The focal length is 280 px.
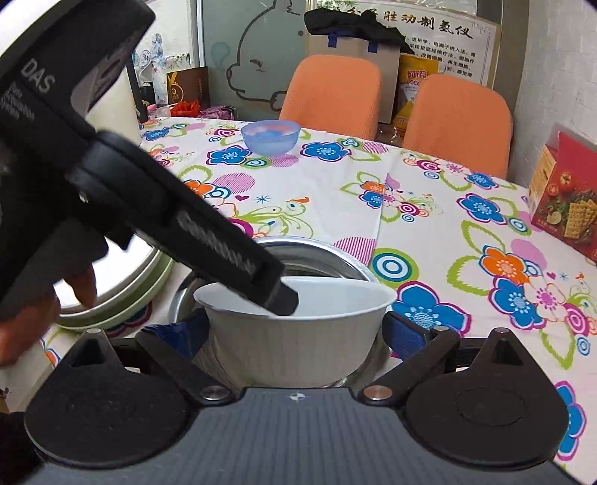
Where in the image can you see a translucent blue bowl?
[271,138]

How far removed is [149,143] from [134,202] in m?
0.583

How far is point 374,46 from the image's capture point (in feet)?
3.051

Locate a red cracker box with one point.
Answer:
[563,202]

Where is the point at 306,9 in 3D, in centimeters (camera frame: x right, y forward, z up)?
(3.1, 105.5, 120.9)

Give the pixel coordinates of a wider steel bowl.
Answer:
(317, 246)

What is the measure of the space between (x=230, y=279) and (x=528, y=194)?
53.6cm

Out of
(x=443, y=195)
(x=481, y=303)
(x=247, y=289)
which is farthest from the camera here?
(x=443, y=195)

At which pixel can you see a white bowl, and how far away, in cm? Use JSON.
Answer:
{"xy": [295, 343], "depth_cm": 10.1}

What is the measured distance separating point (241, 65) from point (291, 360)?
1798mm

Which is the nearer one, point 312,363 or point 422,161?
point 312,363

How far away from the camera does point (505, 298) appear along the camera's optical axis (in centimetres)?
22.6

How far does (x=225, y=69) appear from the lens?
1.489 metres

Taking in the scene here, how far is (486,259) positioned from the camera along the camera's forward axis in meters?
0.269

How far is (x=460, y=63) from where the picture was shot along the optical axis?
36.39 inches

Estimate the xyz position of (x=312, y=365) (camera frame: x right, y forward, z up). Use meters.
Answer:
(0.005, 0.105, -0.049)

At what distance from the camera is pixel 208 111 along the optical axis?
4.990 ft

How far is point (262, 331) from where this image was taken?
10.1cm

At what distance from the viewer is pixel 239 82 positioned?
1.516m

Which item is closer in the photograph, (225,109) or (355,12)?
(355,12)

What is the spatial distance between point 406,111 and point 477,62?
0.466m
